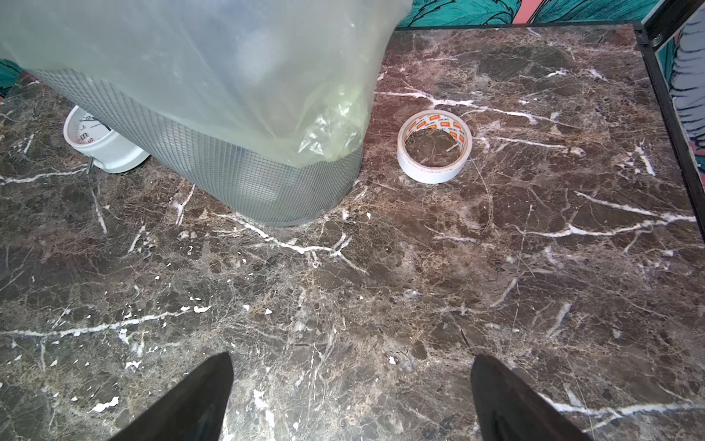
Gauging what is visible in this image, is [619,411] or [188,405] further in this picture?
[619,411]

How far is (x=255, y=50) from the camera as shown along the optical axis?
0.326 ft

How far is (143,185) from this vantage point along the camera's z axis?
37.6cm

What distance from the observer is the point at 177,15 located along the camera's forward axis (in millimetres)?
82

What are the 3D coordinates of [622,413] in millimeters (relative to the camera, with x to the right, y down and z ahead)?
(249, 158, 224)

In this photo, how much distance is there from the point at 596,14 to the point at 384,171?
1.429 ft

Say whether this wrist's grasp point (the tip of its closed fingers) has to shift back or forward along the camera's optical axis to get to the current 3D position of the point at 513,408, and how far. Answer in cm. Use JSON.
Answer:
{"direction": "back", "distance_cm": 2.8}

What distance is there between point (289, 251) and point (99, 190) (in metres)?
0.330

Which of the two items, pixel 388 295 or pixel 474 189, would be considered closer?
pixel 388 295

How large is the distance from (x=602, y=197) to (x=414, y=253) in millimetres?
229

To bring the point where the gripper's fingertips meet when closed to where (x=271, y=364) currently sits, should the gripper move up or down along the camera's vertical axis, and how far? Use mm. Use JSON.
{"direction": "down", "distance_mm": 91}

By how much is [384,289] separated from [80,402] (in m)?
0.370

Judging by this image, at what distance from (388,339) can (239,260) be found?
0.204 metres

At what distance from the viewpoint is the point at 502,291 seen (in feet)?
0.886

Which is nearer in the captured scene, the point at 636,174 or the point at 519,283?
the point at 519,283

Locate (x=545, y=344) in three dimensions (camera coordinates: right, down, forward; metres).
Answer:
(0.197, 0.110, 0.249)

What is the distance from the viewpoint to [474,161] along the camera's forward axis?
32.5 cm

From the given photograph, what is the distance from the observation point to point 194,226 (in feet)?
1.120

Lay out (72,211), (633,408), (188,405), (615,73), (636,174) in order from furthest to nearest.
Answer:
(72,211)
(615,73)
(636,174)
(633,408)
(188,405)

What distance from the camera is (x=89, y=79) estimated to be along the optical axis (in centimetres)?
10.8

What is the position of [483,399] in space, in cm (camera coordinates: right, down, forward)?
(4.4, 5.3, 8.2)

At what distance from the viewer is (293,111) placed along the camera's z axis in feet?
0.433

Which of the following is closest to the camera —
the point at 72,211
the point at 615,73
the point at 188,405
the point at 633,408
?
the point at 188,405

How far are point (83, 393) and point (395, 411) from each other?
14.06 inches

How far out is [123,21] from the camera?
0.267 feet

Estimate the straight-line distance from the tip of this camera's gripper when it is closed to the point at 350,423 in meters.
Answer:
0.202

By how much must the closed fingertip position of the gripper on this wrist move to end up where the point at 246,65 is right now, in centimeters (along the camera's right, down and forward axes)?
(-4.2, -11.3, 0.8)
